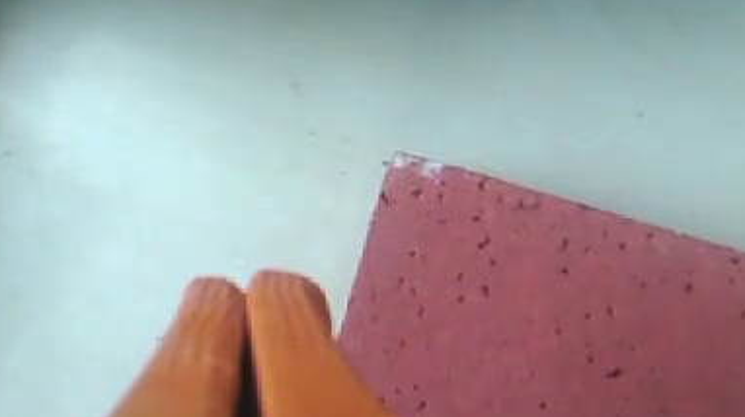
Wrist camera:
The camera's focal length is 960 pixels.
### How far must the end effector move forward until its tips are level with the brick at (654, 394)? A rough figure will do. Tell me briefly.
Still 45mm.

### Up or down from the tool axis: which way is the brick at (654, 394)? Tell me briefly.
Shift down.

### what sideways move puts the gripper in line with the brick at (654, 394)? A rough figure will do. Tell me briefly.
74mm right or so.

